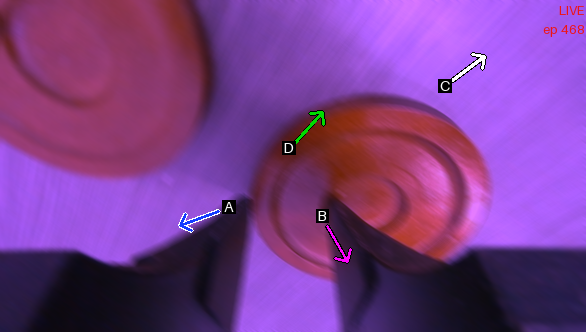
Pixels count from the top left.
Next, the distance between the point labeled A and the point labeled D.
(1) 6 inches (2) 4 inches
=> 2
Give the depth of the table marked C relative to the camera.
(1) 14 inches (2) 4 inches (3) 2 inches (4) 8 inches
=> 2
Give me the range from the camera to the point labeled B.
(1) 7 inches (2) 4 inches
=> 2
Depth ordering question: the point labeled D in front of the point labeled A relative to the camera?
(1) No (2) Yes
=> 2
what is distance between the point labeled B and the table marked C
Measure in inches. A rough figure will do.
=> 4 inches
